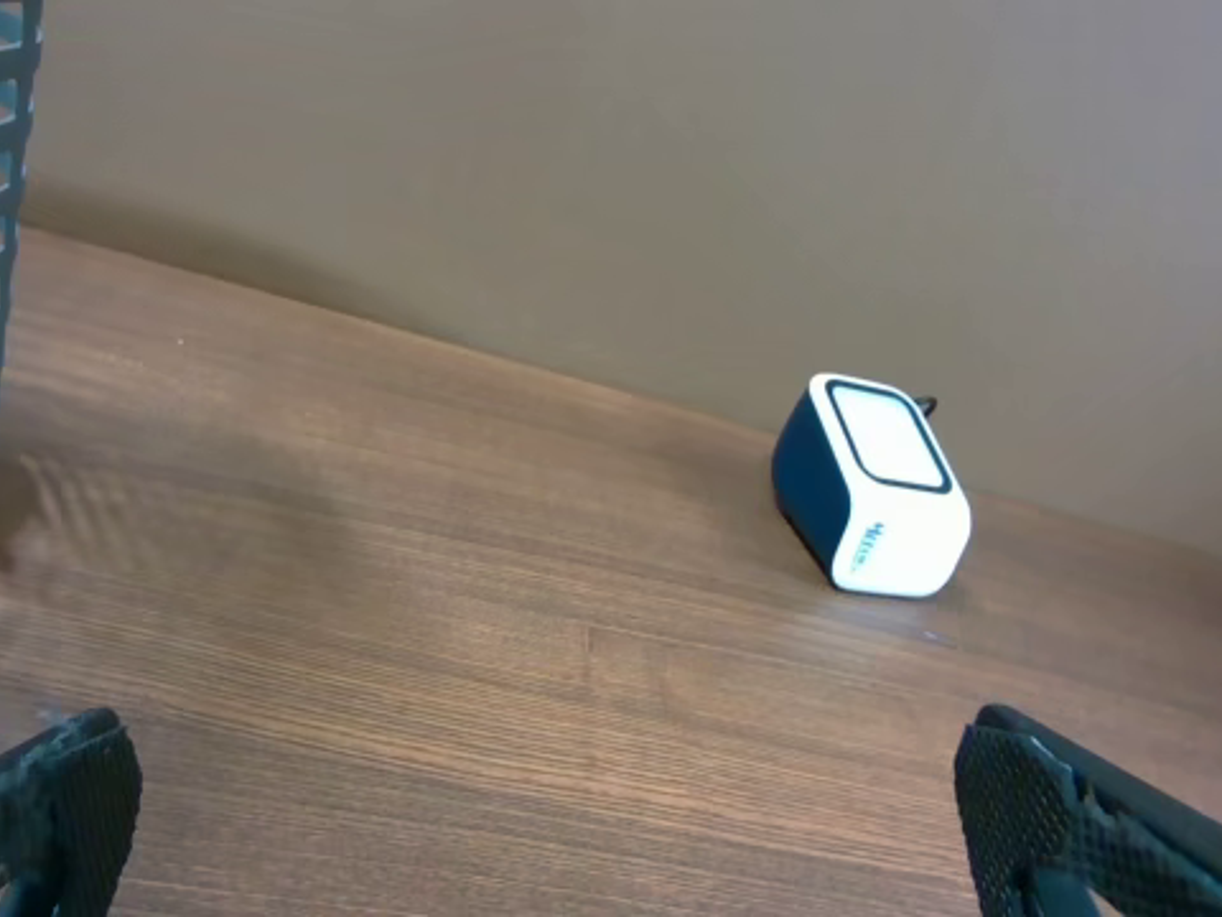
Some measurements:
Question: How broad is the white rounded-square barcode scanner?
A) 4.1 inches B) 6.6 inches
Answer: A)

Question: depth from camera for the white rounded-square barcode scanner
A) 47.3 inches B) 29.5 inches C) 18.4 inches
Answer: C)

